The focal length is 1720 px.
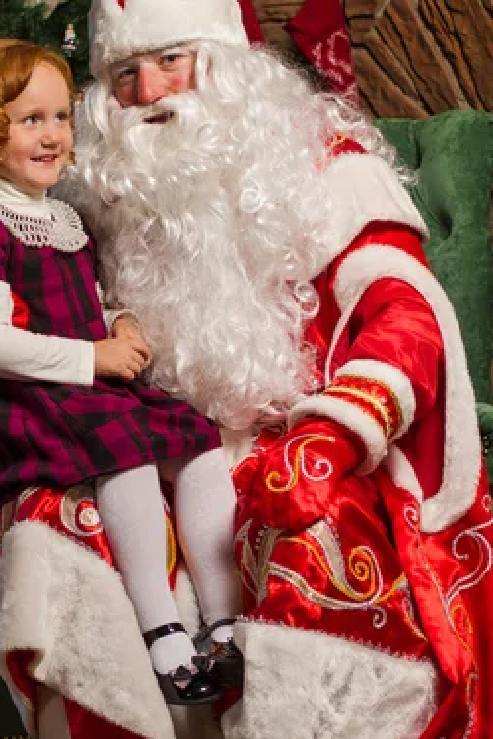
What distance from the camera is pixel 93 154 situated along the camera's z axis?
2700 mm

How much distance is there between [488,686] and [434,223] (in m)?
0.95

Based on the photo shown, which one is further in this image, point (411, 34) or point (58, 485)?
point (411, 34)

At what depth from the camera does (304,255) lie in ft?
8.63

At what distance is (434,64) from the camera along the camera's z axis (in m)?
3.92

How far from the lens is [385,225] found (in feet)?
8.71

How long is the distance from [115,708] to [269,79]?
1.03 m

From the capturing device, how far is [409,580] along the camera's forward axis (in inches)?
95.0

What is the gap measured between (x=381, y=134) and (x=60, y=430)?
0.90m

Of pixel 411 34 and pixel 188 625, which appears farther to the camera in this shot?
pixel 411 34

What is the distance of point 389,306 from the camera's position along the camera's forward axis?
8.29ft

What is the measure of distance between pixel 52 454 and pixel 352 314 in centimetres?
51

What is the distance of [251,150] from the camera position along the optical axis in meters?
2.65

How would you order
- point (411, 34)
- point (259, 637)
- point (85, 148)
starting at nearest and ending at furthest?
point (259, 637) < point (85, 148) < point (411, 34)

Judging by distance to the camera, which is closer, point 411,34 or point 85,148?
point 85,148

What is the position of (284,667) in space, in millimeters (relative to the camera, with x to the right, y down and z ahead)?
(51, 395, 2283)

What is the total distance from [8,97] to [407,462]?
31.1 inches

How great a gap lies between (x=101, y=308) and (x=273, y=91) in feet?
1.50

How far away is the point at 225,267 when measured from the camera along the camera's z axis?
8.54 ft

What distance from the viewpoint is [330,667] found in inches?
90.6

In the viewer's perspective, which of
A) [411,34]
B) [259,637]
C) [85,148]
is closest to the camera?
[259,637]

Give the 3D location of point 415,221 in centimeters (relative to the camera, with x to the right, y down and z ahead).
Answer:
(26, -23, 268)

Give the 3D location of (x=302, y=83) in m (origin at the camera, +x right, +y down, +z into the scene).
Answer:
(0.09, -0.47, 2.83)
